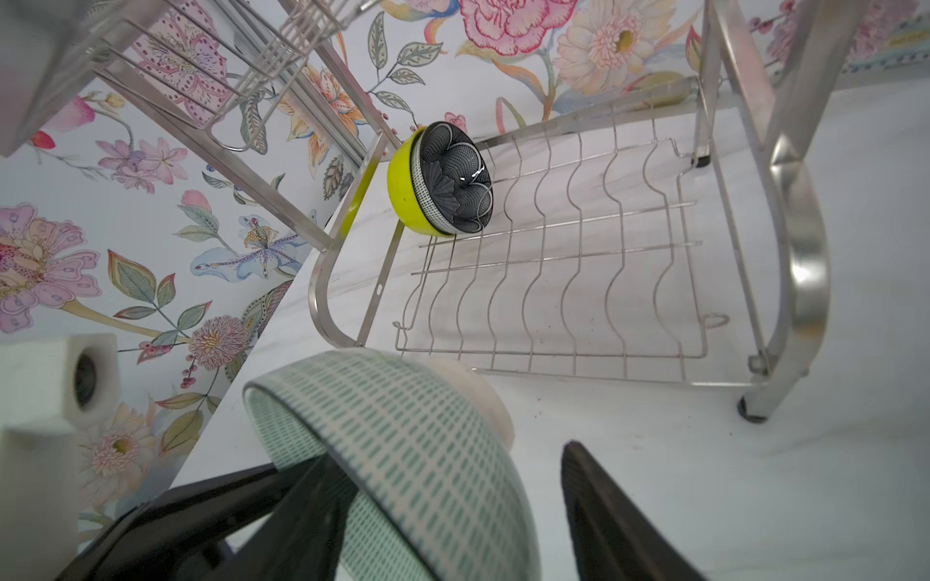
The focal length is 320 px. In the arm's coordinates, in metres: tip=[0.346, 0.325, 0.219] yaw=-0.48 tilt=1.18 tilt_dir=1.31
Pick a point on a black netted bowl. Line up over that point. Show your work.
Black netted bowl: pixel (450, 174)
Where the gripper would land: (449, 461)
Gap right in the picture ≈ -0.060 m
Gap up in the picture ≈ 0.308 m
Picture right, in the arm's axes = (cos(yaw), sin(yaw)) = (cos(-0.48), sin(-0.48)) = (0.887, -0.462)
Picture up, in the arm's axes = (-sin(yaw), cos(yaw)) = (0.462, 0.887)
Move = gap right · picture right + gap up · picture up = -0.060 · (0.887, -0.462) + 0.308 · (0.462, 0.887) = (0.089, 0.301) m
New position = tip + move = (0.346, 0.325) + (0.089, 0.301) = (0.435, 0.626) m
Distance to move = √(0.089² + 0.301²) = 0.314 m
Lined up before moving (within 0.02 m)? 0.314 ≥ 0.02, so no
